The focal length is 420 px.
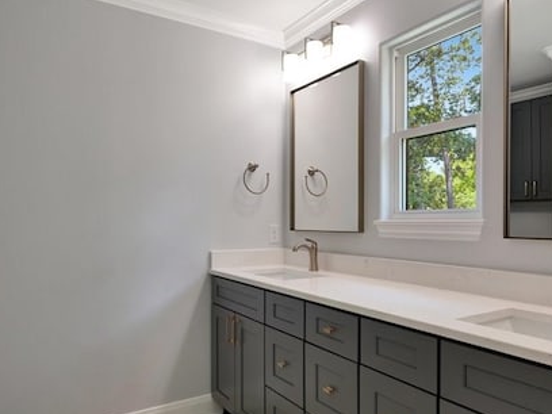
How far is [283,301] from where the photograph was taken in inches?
77.3

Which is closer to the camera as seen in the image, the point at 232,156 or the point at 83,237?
the point at 83,237

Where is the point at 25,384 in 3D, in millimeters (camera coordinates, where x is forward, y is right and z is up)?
(2028, -1277, -904)

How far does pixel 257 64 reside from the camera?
9.39ft

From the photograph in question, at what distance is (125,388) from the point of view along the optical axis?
2305mm

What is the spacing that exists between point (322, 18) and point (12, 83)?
1804 mm

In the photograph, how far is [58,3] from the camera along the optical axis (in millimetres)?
2154

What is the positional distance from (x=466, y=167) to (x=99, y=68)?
195cm

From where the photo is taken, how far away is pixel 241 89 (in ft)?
9.11

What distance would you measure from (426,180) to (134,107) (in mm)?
1638

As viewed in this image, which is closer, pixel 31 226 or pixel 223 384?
pixel 31 226

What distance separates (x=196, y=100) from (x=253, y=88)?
442mm

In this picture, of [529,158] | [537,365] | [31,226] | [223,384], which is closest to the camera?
[537,365]

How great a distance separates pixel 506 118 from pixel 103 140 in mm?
1932

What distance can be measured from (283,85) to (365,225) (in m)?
1.20

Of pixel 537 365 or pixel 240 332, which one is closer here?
pixel 537 365

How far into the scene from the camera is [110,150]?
228 cm

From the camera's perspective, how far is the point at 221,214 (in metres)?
2.67

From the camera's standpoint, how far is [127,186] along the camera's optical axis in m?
2.34

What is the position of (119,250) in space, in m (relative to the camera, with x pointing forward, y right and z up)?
(2.31, -0.89, -0.25)

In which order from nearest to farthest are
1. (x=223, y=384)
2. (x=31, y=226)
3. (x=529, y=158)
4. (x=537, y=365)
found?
(x=537, y=365), (x=529, y=158), (x=31, y=226), (x=223, y=384)

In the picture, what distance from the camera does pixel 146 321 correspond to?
2389 mm

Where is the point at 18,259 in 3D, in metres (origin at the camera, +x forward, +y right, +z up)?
(2.02, -1.30, -0.26)
